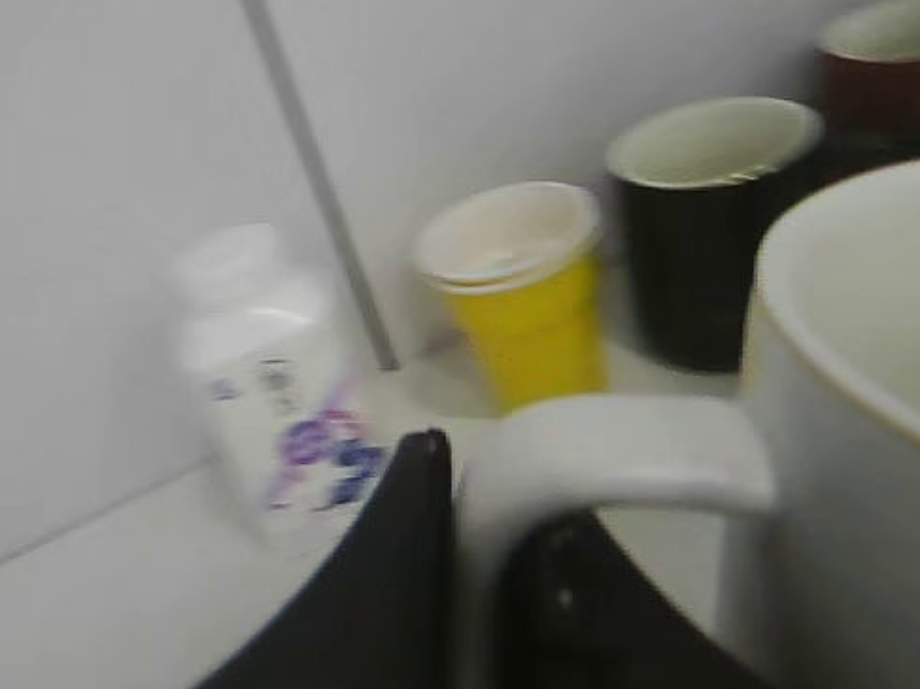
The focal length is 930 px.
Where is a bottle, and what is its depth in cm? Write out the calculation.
Pixel: (265, 352)
Edge pixels: (227, 228), (324, 534)
Span in the image = sqrt((324 - 227)^2 + (534 - 228)^2) = 321 px
Actual span ≈ 12.4 cm
Distance = focal length * actual span / span in the image = 930 * 12.4 / 321 = 35.9 cm
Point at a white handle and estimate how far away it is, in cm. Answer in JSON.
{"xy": [571, 455], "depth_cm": 8.6}
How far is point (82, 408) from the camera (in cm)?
41.0
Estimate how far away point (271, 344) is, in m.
0.33
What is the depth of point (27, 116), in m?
0.36
